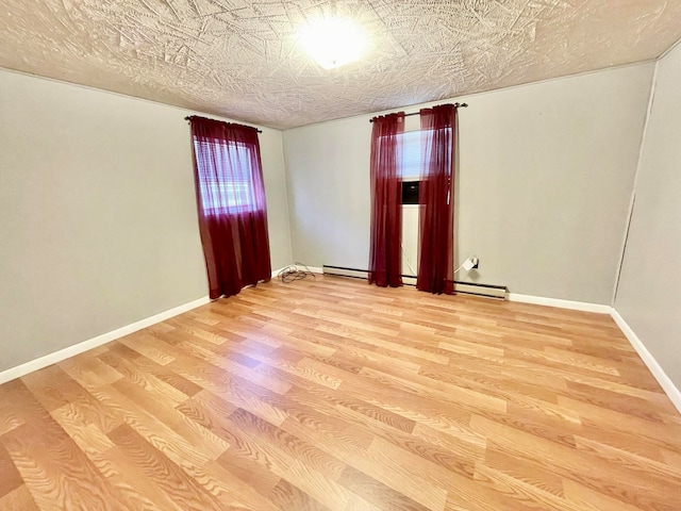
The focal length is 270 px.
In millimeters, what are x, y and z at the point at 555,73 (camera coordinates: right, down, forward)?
(1895, -1596, 2406)

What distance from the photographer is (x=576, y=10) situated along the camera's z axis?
4.99ft

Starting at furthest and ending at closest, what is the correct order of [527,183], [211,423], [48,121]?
[527,183]
[48,121]
[211,423]

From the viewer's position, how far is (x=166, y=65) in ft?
6.61

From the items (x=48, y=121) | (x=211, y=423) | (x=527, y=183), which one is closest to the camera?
(x=211, y=423)

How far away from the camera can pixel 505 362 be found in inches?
79.3

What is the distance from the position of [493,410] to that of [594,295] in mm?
2000

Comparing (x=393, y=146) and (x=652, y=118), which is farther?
(x=393, y=146)

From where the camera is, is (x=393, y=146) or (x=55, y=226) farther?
(x=393, y=146)

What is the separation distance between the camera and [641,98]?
89.5 inches

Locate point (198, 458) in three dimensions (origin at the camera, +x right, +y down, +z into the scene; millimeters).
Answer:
(-711, 1014, 1368)

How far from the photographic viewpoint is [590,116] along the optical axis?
96.2 inches

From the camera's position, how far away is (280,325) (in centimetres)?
274

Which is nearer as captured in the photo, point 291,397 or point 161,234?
point 291,397

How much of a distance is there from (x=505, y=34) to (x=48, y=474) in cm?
354

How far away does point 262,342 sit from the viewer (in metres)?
2.44

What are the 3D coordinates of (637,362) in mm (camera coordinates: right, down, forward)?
(2125, 764, 1954)

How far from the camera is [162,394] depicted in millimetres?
1824

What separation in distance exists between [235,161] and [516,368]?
361 centimetres

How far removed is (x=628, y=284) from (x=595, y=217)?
2.13 feet

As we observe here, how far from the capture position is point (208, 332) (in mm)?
2646

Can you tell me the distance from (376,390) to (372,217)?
231 cm

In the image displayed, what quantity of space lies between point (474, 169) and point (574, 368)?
80.8 inches
